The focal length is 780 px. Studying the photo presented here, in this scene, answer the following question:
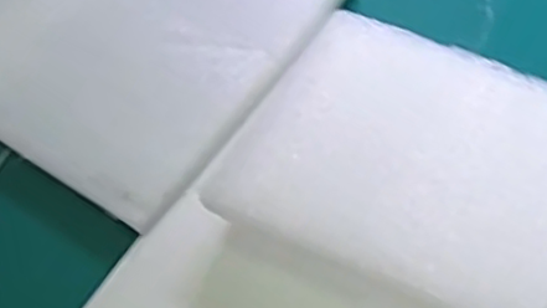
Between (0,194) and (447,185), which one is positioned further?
(0,194)

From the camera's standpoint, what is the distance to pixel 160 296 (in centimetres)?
41.9

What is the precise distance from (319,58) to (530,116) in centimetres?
12.5

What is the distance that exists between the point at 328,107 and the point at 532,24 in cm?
19.5

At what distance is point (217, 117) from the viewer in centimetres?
46.3

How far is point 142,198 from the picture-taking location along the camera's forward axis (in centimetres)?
43.7

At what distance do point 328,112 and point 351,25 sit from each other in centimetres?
8.8

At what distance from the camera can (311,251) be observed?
368 mm

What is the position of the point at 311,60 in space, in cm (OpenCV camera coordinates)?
(2.3, -5.6, 46.8)

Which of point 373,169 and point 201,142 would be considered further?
point 201,142

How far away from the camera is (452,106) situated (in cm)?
44.7

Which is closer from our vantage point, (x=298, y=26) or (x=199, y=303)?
(x=199, y=303)

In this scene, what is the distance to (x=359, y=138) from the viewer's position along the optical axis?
1.370ft

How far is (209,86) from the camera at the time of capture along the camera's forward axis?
47.5 centimetres

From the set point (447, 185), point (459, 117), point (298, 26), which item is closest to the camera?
point (447, 185)

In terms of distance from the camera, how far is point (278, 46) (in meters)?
0.485

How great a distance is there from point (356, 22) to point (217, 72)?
0.094 metres

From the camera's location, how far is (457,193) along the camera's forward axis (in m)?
0.397

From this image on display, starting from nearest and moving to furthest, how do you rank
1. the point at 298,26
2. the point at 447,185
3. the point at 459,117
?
the point at 447,185
the point at 459,117
the point at 298,26

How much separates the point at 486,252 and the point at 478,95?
12.0cm

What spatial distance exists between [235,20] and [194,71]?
46mm

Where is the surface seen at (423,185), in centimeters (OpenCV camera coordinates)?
(7.6, 1.6, 39.9)

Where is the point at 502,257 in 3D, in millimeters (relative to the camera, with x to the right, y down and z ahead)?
(106, 48, 368)
